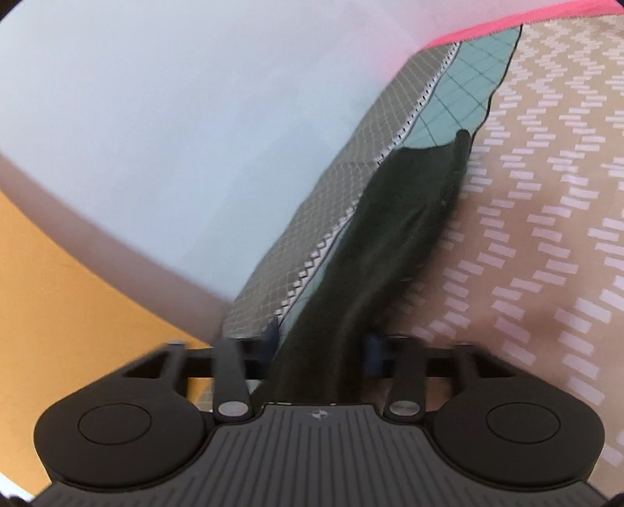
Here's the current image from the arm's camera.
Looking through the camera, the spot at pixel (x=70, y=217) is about 9.9 inches away.
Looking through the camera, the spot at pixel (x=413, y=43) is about 11.1 inches away.
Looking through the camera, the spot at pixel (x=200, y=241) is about 12.0 inches away.
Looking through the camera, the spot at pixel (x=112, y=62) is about 8.2 inches away.
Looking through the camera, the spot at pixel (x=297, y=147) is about 11.7 inches away.
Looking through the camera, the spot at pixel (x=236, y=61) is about 9.7 inches away.
